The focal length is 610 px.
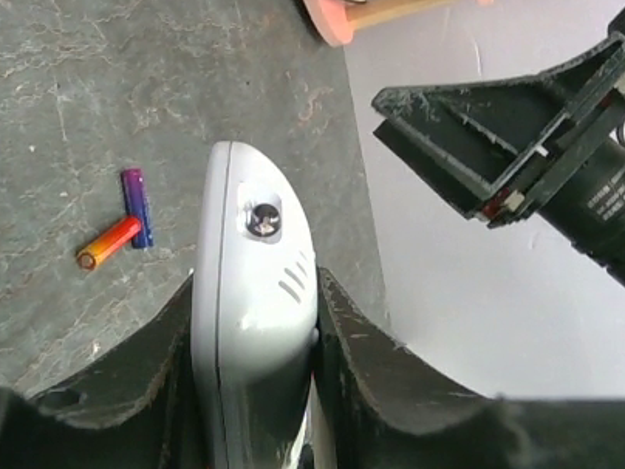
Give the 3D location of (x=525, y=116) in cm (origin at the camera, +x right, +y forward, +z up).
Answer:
(10.6, 30.9, 5.9)

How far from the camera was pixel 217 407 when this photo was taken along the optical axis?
0.325 feet

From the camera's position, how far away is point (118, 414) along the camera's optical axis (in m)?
0.065

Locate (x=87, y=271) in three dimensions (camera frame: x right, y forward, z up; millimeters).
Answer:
(-107, 283, -18)

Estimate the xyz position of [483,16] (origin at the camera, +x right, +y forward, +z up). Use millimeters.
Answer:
(219, 783, 281)

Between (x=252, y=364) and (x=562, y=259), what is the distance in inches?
29.57

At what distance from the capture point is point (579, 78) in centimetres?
30.0

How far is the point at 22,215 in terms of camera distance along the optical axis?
9.85 inches

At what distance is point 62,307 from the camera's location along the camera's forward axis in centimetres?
26.5

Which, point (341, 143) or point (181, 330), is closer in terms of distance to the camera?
point (181, 330)

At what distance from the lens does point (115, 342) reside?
29.5 cm

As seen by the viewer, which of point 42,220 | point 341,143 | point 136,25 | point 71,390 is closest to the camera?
point 71,390

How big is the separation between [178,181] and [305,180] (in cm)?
22.7

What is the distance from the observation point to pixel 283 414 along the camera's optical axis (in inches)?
4.14

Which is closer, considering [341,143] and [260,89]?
[260,89]

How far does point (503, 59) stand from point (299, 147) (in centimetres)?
35.2

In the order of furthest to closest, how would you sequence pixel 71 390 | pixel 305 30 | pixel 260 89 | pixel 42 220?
1. pixel 305 30
2. pixel 260 89
3. pixel 42 220
4. pixel 71 390

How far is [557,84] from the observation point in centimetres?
30.2

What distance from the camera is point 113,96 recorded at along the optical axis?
0.322 m

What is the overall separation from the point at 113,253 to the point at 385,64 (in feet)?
1.976

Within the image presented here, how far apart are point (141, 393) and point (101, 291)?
0.228 metres

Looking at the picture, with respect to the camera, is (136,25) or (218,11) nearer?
(136,25)

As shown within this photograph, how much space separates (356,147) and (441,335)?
27.3 centimetres
